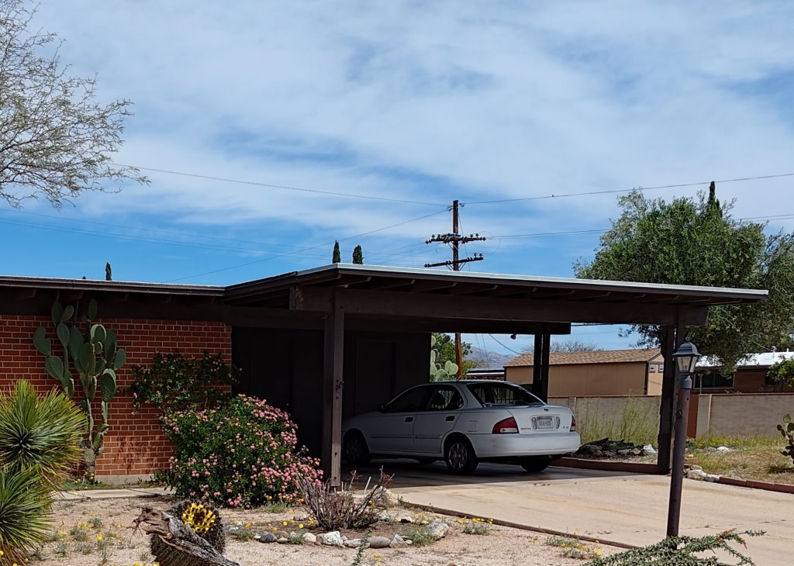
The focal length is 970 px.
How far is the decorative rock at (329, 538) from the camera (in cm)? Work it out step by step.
Edges: (317, 537), (344, 540)
Real span ≈ 23.9 cm
Apparent span = sqrt((344 - 317)^2 + (540 - 537)^2) = 27 px
Depth = focal length * real span / apparent span = 970 * 23.9 / 27 = 858.6 cm
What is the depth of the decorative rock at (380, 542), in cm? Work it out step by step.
Edges: (367, 543), (391, 541)
Real span ≈ 21.4 cm
Apparent span = sqrt((391 - 367)^2 + (543 - 541)^2) = 24 px
Depth = focal length * real span / apparent span = 970 * 21.4 / 24 = 864.9 cm
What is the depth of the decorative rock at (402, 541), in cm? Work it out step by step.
Edges: (390, 542), (412, 540)
Real span ≈ 20.5 cm
Apparent span = sqrt((412 - 390)^2 + (542 - 540)^2) = 22 px
Depth = focal length * real span / apparent span = 970 * 20.5 / 22 = 903.9 cm
